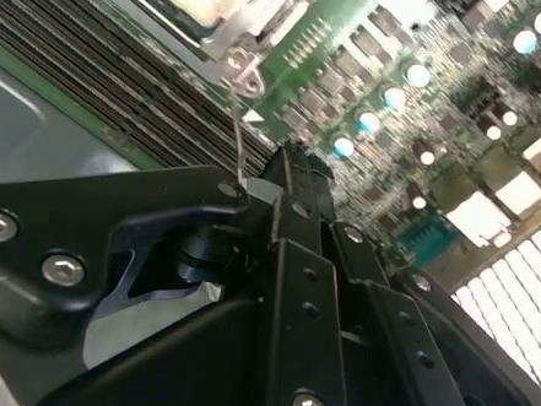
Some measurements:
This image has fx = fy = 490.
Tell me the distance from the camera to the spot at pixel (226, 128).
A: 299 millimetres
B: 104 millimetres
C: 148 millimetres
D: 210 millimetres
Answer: D
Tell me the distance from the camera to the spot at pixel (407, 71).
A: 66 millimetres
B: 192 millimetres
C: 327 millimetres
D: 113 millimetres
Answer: B
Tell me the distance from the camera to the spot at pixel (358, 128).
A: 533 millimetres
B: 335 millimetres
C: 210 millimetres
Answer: C
